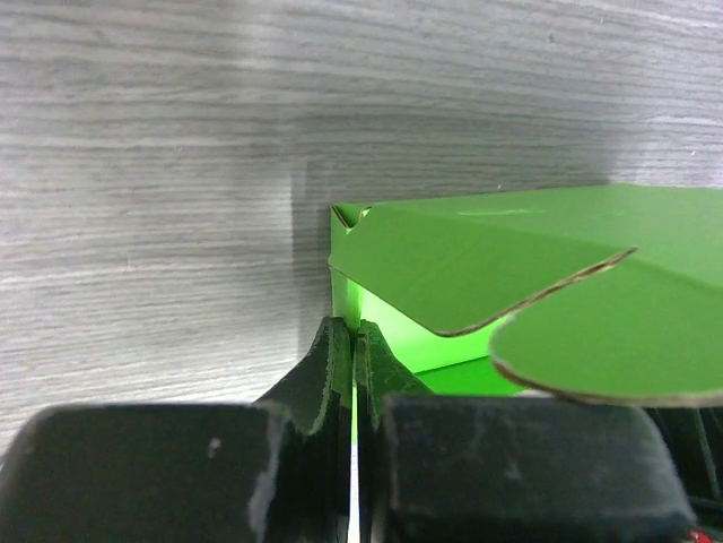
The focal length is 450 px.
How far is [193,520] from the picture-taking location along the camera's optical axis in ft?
0.095

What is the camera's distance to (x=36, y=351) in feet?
0.419

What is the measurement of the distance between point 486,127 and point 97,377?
15.2 centimetres

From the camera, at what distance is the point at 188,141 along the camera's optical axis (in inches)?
4.73

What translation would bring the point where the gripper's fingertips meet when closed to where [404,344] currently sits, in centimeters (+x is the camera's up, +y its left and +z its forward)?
(-1.0, -2.0, 2.6)

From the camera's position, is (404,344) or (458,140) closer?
(458,140)

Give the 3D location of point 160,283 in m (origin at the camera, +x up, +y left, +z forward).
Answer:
(-0.003, 0.061, 0.133)

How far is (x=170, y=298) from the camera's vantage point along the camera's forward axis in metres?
0.136

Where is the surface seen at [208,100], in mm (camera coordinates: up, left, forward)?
(46, 41, 118)

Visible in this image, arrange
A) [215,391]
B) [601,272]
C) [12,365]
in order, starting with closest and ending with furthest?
[601,272], [12,365], [215,391]

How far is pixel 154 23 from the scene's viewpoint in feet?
0.350

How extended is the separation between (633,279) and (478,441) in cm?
5.9

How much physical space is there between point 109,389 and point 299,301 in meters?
0.067

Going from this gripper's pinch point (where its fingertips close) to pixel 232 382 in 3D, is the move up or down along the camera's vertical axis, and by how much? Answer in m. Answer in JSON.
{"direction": "down", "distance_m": 0.020}

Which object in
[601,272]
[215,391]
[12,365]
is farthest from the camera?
[215,391]

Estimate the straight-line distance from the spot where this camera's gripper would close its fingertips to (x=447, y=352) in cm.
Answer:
5.4

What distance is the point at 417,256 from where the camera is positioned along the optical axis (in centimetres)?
10.3

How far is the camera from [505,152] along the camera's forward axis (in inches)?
6.33

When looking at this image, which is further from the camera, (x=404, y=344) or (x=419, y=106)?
(x=404, y=344)

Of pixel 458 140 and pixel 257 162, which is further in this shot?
pixel 458 140

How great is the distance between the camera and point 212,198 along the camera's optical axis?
129 millimetres

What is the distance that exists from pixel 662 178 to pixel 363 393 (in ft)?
0.624

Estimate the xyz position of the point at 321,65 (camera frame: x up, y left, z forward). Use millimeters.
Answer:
(59, 12, 125)

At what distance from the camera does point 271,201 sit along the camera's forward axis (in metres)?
0.136

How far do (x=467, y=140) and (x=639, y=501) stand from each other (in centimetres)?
13.9

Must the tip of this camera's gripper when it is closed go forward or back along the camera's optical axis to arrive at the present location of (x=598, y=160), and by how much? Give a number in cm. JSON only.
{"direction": "forward", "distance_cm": 3.0}

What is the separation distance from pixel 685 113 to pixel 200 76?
195 millimetres
